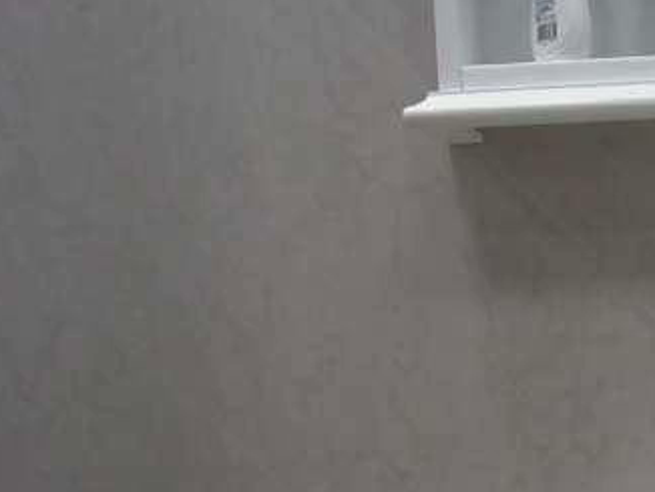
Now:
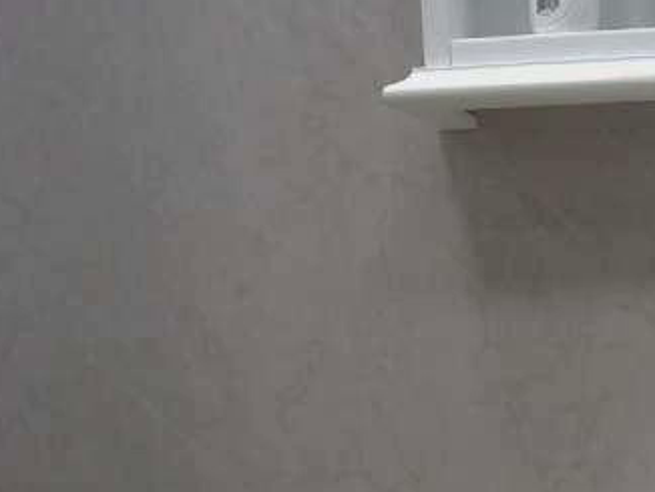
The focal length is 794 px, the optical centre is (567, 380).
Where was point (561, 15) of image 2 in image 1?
[559, 44]
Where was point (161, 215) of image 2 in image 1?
[195, 221]
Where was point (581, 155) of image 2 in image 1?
[577, 166]
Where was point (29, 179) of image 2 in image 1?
[73, 188]
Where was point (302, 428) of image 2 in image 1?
[323, 414]
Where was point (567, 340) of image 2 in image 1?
[565, 333]
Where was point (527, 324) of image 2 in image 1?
[528, 318]
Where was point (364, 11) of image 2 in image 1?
[381, 36]
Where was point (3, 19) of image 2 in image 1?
[52, 43]
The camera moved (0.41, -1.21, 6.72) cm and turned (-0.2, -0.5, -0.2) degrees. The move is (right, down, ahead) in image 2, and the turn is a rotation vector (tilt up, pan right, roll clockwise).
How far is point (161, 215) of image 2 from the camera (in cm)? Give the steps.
In image 1: (195, 221)
Lens distortion: small
With the camera's turn undone = (195, 221) rotated by (0.2, 0.5, 0.2) degrees = (204, 217)
Shift in x = 204 - 161 = 43 px
Pixels from centre = 204 - 567 = -363 px
Depth = (focal length * move right - pixels from centre * move ahead) / shift = (794 * 0.41 - (-363) * 6.72) / 43 = (325.54 - (-2439.36)) / 43 = 2764.9 / 43 = 64.3 cm
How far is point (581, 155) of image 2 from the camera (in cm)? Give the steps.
In image 1: (577, 166)
Lens distortion: small
With the camera's turn undone = (577, 166) rotated by (0.2, 0.5, 0.2) degrees = (585, 163)
Shift in y = 163 - 155 = 8 px, too small to triangulate
Estimated depth ≈ 59.9 cm
